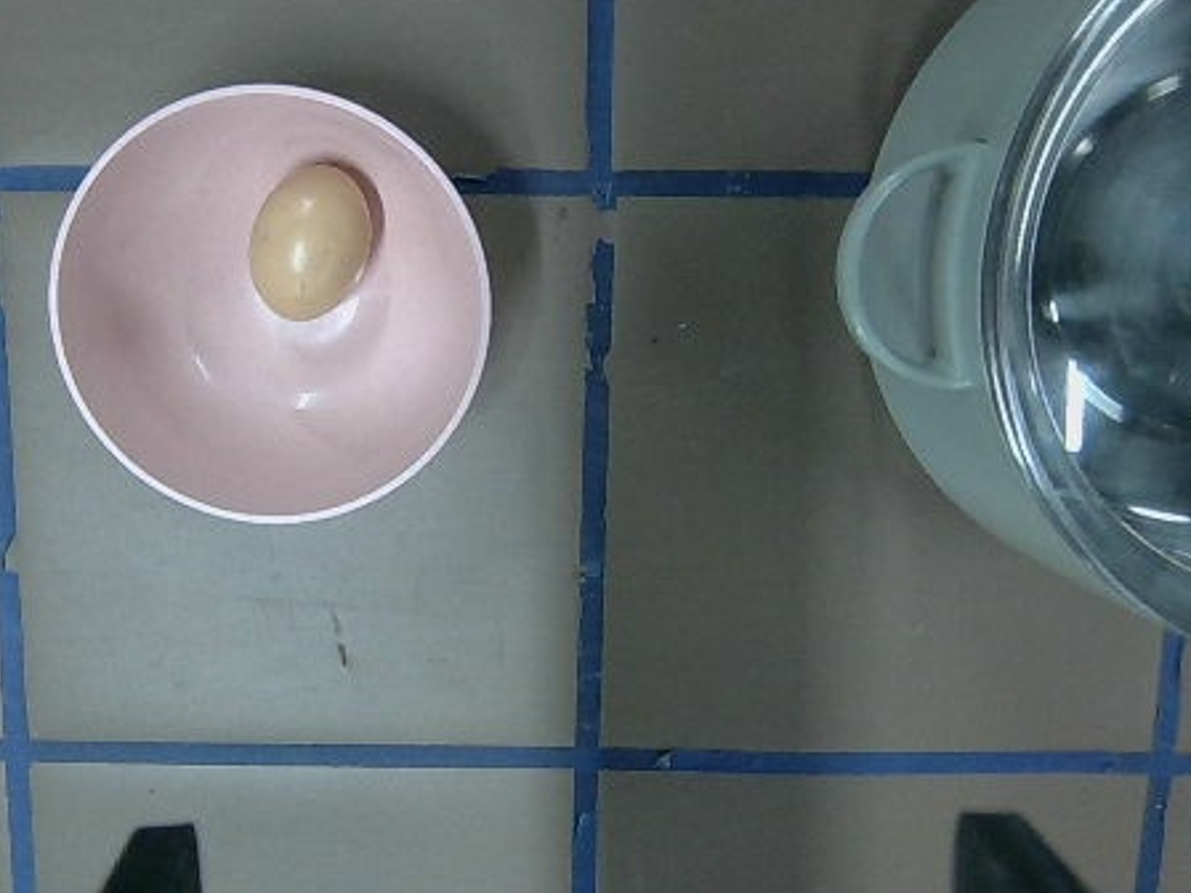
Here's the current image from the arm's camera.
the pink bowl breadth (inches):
5.8
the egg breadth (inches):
1.7
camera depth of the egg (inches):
17.4
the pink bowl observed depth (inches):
18.7
